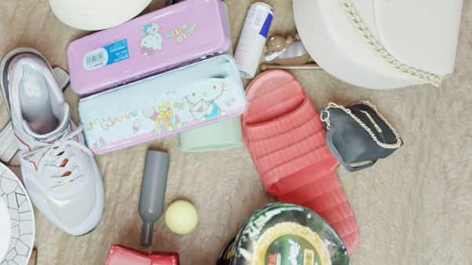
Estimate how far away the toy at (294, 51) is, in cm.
91.6
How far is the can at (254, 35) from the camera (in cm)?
92.1
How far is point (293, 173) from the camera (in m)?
0.846
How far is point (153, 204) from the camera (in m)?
0.861
